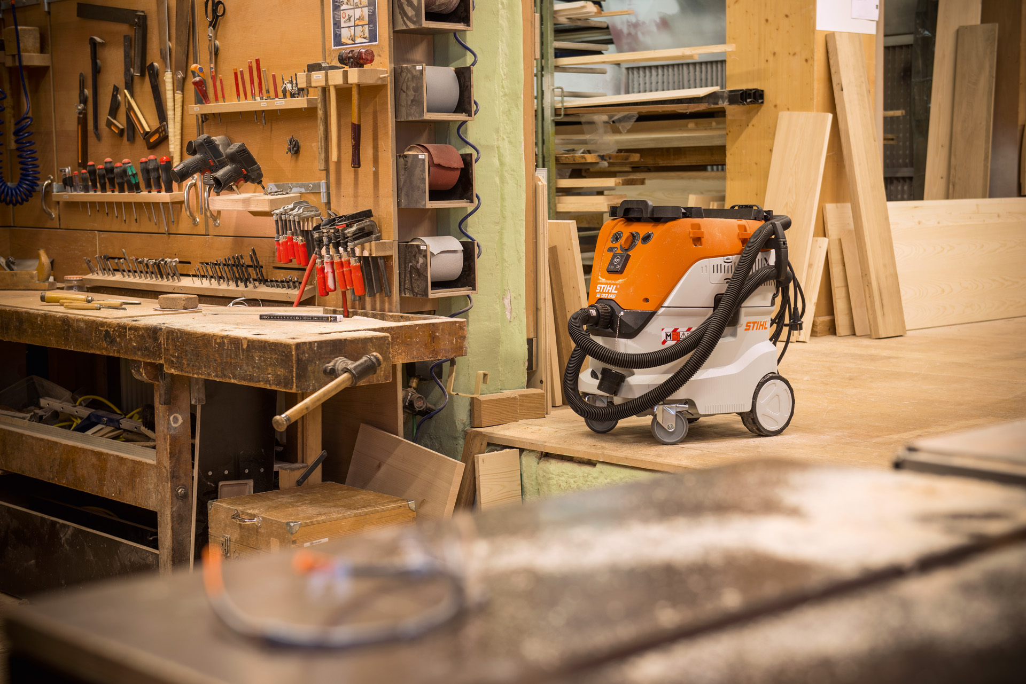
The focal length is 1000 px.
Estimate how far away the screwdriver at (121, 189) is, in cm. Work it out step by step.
Opposite edges: (118, 162), (126, 223)
Actual size across the view: about 29.7 cm
Apparent size = sqrt((126 - 118)^2 + (223 - 162)^2) = 62 px
Depth = focal length * actual size / apparent size = 1000 * 29.7 / 62 = 479.0 cm
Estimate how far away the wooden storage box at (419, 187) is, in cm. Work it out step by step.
Opposite edges: (396, 179), (474, 180)
Actual size across the view: about 28.5 cm
Apparent size = sqrt((474 - 396)^2 + (180 - 179)^2) = 78 px
Depth = focal length * actual size / apparent size = 1000 * 28.5 / 78 = 365.4 cm
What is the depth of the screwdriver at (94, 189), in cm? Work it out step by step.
Opposite edges: (87, 163), (99, 210)
Actual size across the view: about 24.2 cm
Apparent size = sqrt((99 - 87)^2 + (210 - 163)^2) = 49 px
Depth = focal length * actual size / apparent size = 1000 * 24.2 / 49 = 493.9 cm
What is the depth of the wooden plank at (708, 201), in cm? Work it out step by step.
Opposite edges: (687, 201), (724, 202)
Actual size across the view: about 26.9 cm
Apparent size = sqrt((724 - 687)^2 + (202 - 201)^2) = 37 px
Depth = focal length * actual size / apparent size = 1000 * 26.9 / 37 = 727.0 cm
